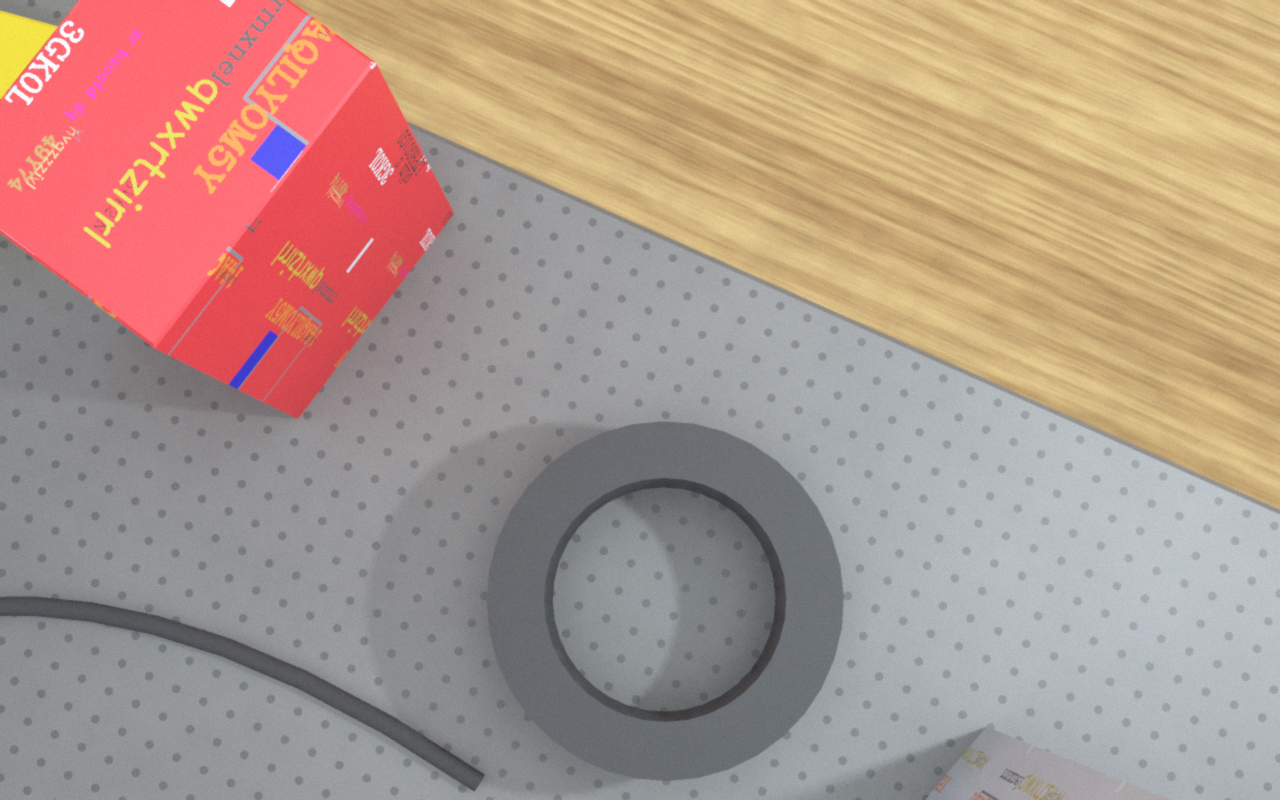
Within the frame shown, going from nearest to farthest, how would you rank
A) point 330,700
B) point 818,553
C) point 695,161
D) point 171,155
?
1. point 171,155
2. point 818,553
3. point 330,700
4. point 695,161

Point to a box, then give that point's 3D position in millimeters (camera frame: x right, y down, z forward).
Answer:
(218, 184), at (-105, -54, 419)

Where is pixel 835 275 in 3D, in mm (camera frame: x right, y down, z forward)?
(159, -101, 1369)

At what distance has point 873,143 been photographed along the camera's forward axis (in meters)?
1.381

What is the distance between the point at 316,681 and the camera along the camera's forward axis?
1.863 feet

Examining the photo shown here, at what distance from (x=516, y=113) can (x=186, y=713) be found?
2.901 feet

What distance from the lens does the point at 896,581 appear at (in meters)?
0.576

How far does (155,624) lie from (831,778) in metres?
0.234

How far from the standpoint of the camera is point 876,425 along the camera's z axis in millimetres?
582

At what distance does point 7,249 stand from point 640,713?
274mm

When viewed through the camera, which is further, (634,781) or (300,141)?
(634,781)

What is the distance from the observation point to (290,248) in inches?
18.03

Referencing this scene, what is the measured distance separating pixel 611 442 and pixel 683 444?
0.075ft

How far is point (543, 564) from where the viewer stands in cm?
53.0

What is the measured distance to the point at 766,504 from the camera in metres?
0.531

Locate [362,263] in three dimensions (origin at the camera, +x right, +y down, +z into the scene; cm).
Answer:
(-8.7, -4.3, 52.9)

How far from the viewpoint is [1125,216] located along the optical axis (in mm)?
1373

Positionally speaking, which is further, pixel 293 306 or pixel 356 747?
pixel 356 747
